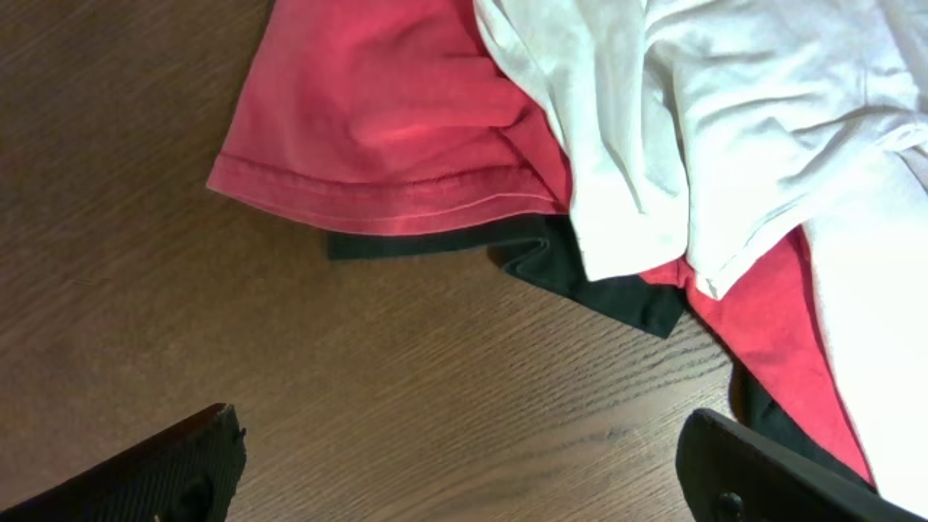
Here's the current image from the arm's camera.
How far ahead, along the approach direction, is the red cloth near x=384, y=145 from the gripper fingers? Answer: Close to 5.0 in.
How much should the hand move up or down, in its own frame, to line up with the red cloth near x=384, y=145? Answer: Move 1.3 in up.
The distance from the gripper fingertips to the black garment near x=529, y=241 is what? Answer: About 4.4 in straight-line.
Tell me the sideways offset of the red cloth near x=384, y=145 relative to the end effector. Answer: My estimate is 1.3 in to the left.
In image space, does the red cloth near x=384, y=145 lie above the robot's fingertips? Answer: Yes.
